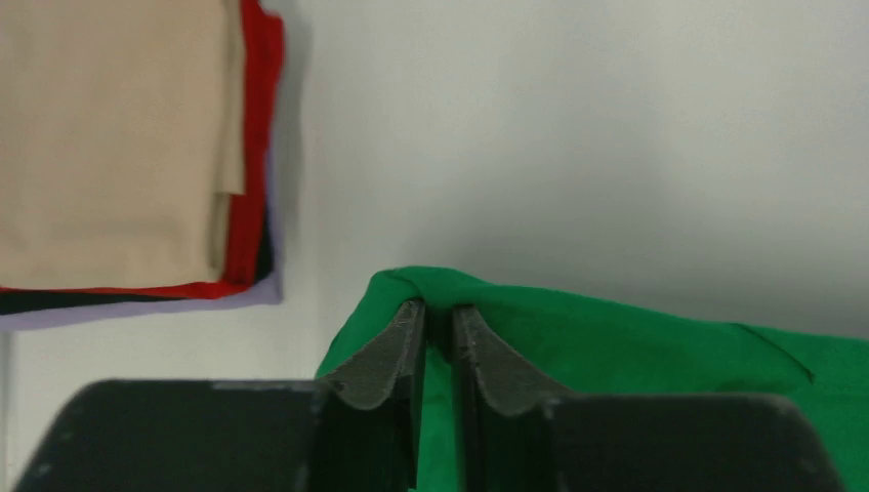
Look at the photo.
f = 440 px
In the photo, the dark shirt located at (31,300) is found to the left of the gripper.
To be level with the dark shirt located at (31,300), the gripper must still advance 96mm.
